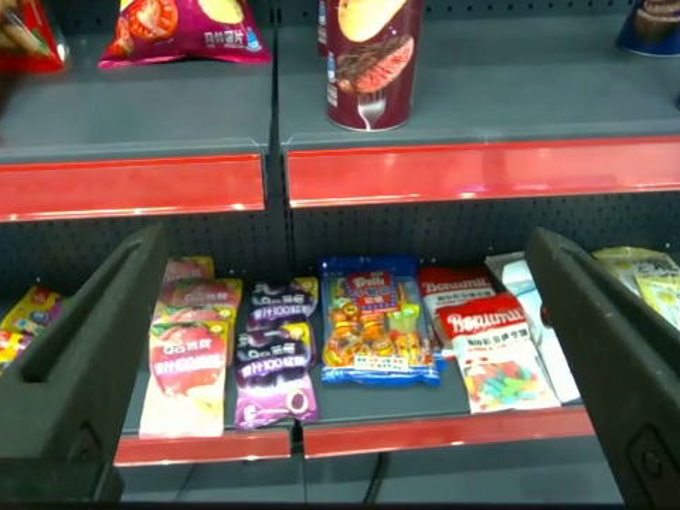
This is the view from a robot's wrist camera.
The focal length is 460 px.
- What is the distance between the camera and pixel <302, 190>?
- 32.7 centimeters
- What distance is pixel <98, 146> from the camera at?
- 31.8 centimeters
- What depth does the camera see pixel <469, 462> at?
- 96.9 centimeters
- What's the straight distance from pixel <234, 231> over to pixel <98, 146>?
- 41.2 centimeters
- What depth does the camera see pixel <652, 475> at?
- 8.0 centimeters
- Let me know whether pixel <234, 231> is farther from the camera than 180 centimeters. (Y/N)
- N
